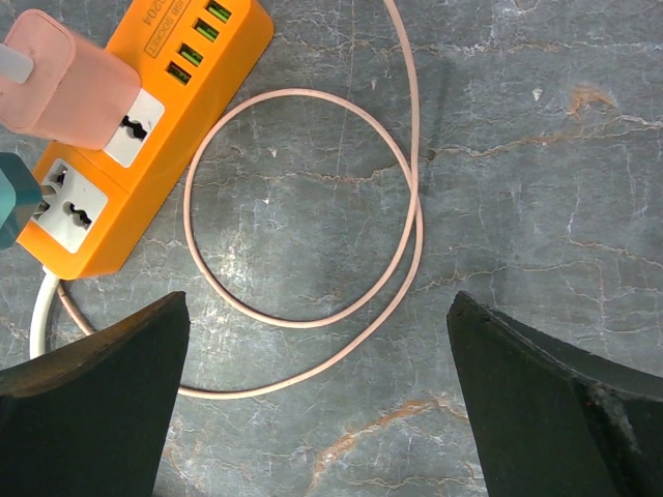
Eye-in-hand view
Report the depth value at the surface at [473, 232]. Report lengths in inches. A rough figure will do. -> 8 in
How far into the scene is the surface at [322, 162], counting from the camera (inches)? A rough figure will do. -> 9 in
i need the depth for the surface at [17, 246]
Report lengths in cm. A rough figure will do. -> 25 cm
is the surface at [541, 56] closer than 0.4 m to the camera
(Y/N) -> Y
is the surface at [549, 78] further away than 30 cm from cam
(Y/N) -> N
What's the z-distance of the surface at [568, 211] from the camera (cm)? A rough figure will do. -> 20 cm
